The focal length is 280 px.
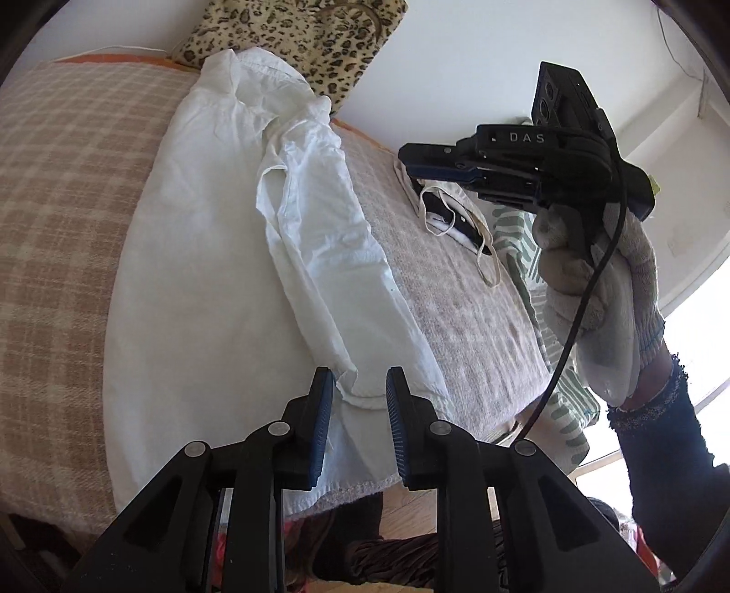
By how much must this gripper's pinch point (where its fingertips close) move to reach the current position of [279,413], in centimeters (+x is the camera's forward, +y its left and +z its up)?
(0.1, 4.4, -2.5)

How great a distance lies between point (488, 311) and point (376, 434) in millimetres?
356

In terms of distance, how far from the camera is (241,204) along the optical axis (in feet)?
0.632

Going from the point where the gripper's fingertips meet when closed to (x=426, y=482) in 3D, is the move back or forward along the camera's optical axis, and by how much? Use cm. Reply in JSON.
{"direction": "back", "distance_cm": 6.9}

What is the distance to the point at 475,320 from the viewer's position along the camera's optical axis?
0.377 m

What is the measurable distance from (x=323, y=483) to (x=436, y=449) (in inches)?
3.62

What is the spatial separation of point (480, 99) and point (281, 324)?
0.862 m

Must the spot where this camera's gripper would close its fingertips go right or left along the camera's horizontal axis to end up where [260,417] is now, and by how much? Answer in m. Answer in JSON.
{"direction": "left", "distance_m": 0.053}

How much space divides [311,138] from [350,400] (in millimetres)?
286

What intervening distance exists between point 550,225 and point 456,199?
385 mm

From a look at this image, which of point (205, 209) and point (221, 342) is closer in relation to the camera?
point (221, 342)

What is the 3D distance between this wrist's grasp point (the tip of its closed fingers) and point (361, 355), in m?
0.050

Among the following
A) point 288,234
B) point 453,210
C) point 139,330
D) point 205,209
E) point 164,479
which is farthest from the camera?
point 453,210

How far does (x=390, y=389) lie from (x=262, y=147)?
0.907 feet

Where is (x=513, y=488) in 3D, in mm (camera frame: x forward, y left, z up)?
(51, -39, -49)

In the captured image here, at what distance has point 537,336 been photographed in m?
0.604

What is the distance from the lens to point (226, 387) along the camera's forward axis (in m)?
0.121

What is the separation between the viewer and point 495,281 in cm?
52.8

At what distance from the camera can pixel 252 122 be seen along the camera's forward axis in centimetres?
26.2

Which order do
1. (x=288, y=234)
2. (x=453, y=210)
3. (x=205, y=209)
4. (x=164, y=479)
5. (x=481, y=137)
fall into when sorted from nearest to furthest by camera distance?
(x=164, y=479) → (x=481, y=137) → (x=205, y=209) → (x=288, y=234) → (x=453, y=210)

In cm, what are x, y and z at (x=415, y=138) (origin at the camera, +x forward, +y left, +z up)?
(69.3, -15.6, 47.9)

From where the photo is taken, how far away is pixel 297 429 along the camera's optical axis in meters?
0.077

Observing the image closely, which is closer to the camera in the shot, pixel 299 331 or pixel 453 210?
pixel 299 331

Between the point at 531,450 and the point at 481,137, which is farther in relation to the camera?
the point at 481,137

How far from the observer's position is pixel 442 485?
0.183 ft

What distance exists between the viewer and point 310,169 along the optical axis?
0.855 ft

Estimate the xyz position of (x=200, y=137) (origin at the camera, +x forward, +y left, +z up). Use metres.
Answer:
(0.193, 0.155, 0.156)
